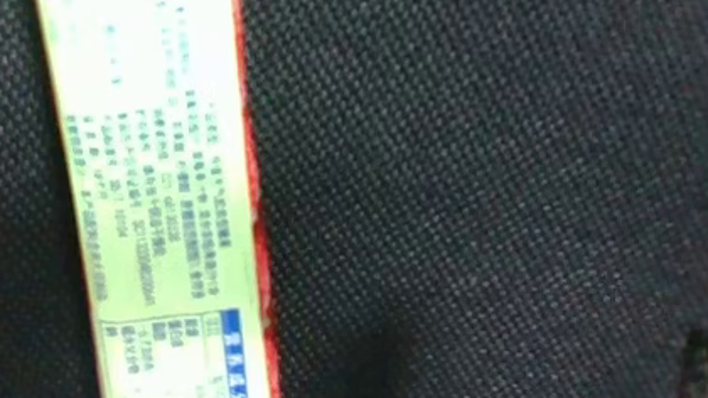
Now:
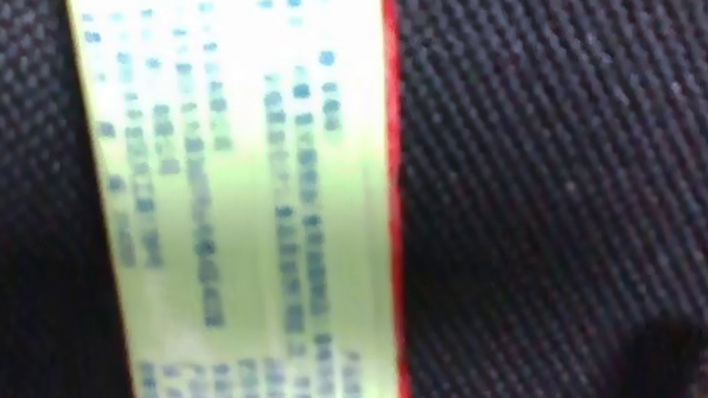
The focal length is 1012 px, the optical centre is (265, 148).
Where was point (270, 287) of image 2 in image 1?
[153, 62]
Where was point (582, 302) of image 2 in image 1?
[375, 95]
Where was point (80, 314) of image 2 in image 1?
[20, 108]
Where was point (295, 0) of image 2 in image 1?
out of view
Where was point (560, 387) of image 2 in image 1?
[364, 159]
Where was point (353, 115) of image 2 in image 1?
out of view
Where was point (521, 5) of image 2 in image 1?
out of view
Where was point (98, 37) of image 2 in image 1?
out of view
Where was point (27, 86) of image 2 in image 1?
out of view
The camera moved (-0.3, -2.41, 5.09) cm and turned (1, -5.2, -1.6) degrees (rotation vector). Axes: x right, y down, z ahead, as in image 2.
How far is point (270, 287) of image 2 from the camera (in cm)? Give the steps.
Match in image 1: (153, 62)
Lens distortion: small
With the camera's turn undone = (153, 62) rotated by (-1, 5.2, 1.6) degrees = (248, 78)
Parallax in y = 78 - 287 = -209 px
Pixels from centre = 78 - 148 = -70 px
Depth = (focal length · move down - pixels from centre · move ahead) / parallax = (1012 · (-2.41) - (-70) · 5.09) / (-209) = (-2438.92 - (-356.3)) / (-209) = -2082.62 / (-209) = 10.0 cm
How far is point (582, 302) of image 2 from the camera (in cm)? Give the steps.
Match in image 1: (375, 95)
Lens distortion: small
With the camera's turn undone = (375, 95) rotated by (-1, 5.2, 1.6) degrees = (470, 117)
Parallax in y = 117 - 302 = -185 px
Pixels from centre = 117 - 148 = -31 px
Depth = (focal length · move down - pixels from centre · move ahead) / parallax = (1012 · (-2.41) - (-31) · 5.09) / (-185) = (-2438.92 - (-157.79)) / (-185) = -2281.13 / (-185) = 12.3 cm
